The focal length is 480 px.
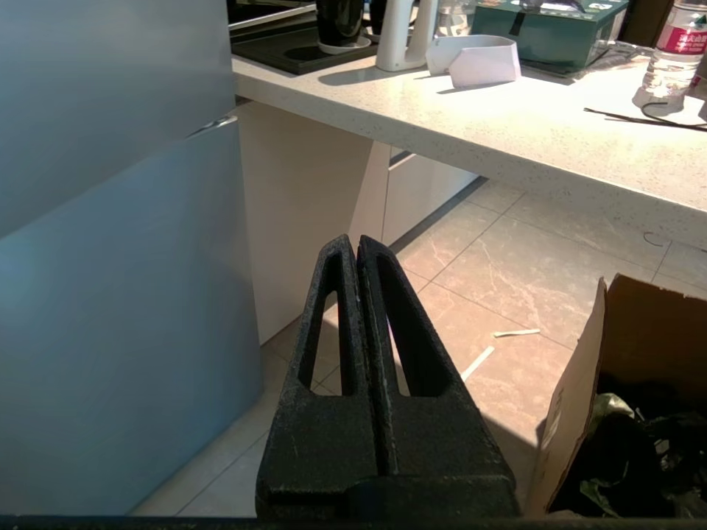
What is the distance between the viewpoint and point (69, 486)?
32.17 inches

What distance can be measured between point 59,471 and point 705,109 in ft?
3.823

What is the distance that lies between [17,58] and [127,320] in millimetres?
426

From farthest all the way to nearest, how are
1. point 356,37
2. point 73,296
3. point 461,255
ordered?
1. point 461,255
2. point 356,37
3. point 73,296

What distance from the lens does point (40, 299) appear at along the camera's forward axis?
63.3cm

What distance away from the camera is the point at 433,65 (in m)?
0.811

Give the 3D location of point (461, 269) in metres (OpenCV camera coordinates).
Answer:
(0.374, 0.014, 1.722)

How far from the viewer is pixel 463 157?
0.622 meters

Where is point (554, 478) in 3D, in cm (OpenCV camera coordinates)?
(35.9, 38.5, 88.5)

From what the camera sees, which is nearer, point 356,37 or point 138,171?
point 138,171

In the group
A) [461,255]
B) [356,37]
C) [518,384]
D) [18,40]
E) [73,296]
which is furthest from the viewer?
[461,255]

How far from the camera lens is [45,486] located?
77.2 centimetres

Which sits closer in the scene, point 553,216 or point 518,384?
point 518,384

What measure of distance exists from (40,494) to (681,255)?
210.9cm

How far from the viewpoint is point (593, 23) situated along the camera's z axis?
2.569ft

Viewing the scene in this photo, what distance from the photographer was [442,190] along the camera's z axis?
5.989ft

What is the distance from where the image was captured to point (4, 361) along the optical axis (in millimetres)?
624

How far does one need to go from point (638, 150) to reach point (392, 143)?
30.3cm

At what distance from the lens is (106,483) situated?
89.4 cm

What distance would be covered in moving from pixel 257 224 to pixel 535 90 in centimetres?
59.6

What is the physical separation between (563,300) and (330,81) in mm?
1204

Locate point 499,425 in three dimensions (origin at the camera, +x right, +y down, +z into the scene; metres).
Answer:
(0.373, 0.415, 1.263)
